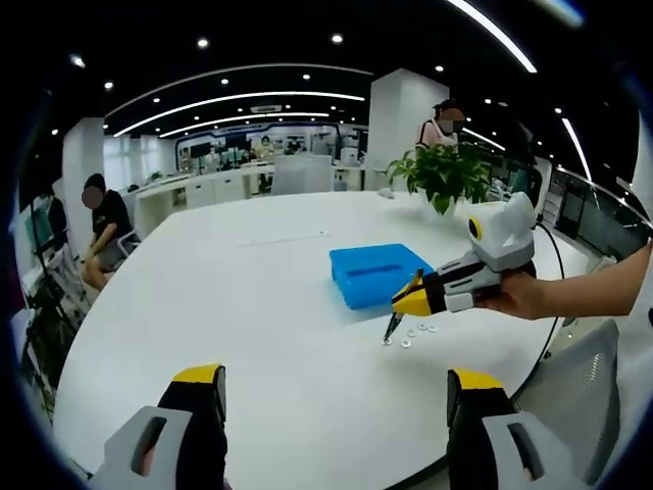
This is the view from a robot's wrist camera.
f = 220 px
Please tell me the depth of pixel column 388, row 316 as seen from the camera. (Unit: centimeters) 33.8 centimeters
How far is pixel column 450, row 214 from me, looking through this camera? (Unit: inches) 29.2 inches
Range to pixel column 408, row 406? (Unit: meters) 0.202 meters
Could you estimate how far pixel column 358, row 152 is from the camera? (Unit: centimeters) 322.0 centimeters
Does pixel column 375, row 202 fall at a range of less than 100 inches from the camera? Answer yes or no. yes
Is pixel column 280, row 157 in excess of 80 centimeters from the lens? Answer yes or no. yes
